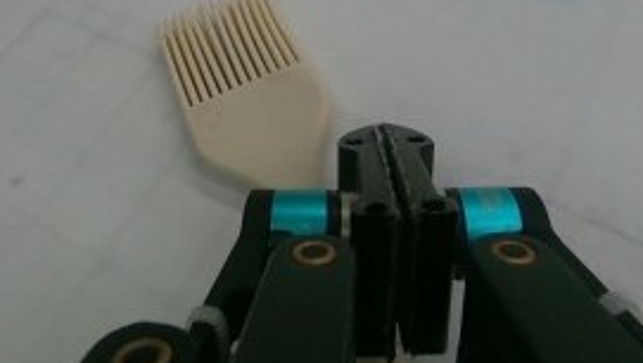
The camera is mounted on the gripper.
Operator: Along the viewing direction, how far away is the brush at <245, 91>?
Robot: 124 millimeters
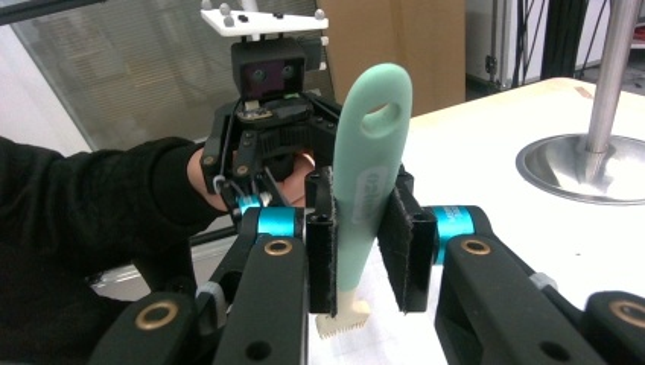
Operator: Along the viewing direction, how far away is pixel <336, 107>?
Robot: 217 millimeters
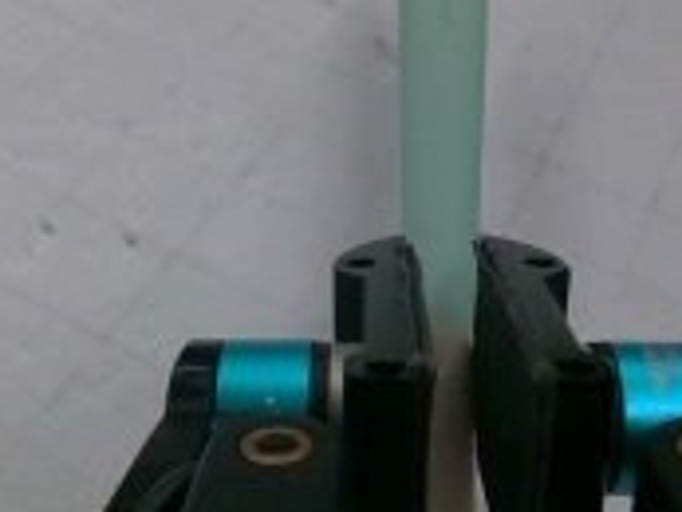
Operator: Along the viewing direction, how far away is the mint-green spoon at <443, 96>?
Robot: 124 millimeters
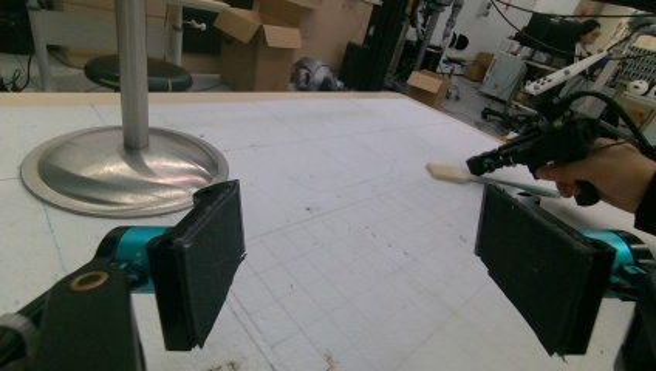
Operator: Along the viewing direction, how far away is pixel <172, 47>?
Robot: 1802 millimeters
